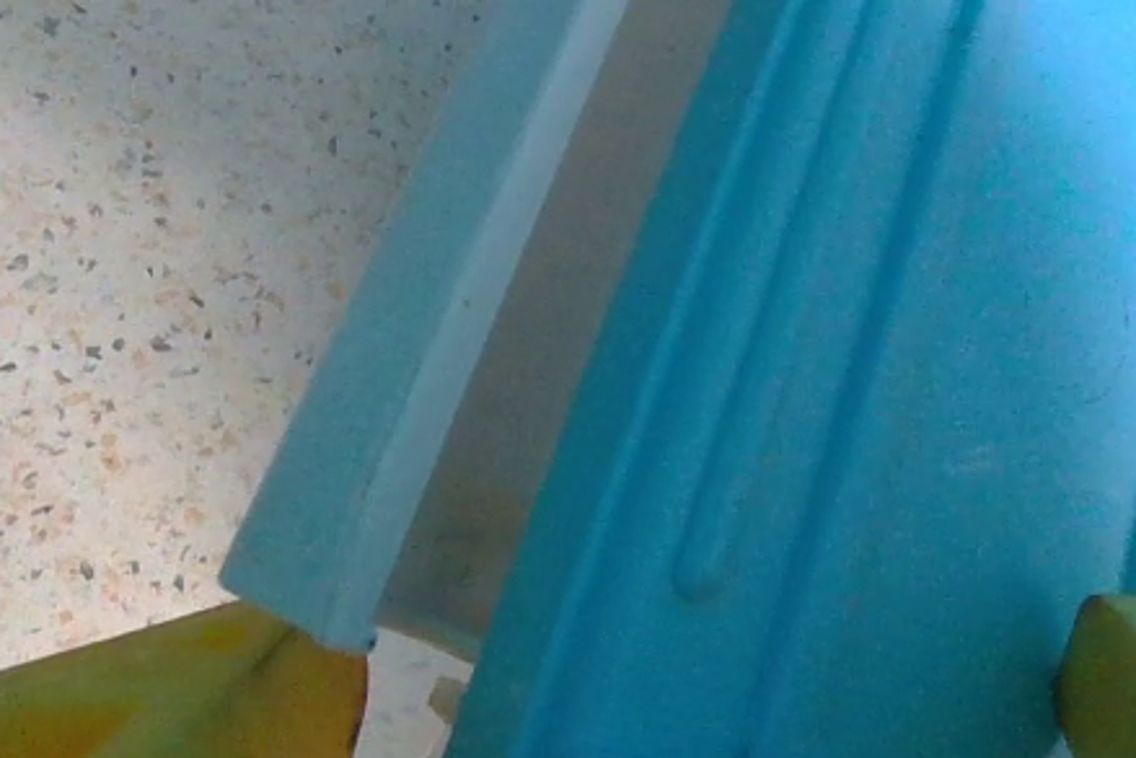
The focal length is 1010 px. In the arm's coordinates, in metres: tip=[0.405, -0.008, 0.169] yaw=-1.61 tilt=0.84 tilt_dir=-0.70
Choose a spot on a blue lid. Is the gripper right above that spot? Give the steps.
Blue lid: at (1082, 252)
Where the gripper would land: (714, 647)
Gap right in the picture ≈ 0.030 m
Gap up in the picture ≈ 0.037 m
Picture right, in the arm's axes = (cos(yaw), sin(yaw)) = (cos(-1.61), sin(-1.61)) = (-0.039, -0.999)
Picture up, in the arm's axes = (-sin(yaw), cos(yaw)) = (0.999, -0.039)
Move = gap right × picture right + gap up × picture up = 0.030 × (-0.039, -0.999) + 0.037 × (0.999, -0.039) = (0.036, -0.031) m
Target = tip + move = (0.405, -0.008) + (0.036, -0.031) = (0.441, -0.039) m
Length of the move = √(0.036² + (-0.031)²) = 0.048 m
Lined up (within 0.02 m)? 0.048 ≥ 0.02, so no
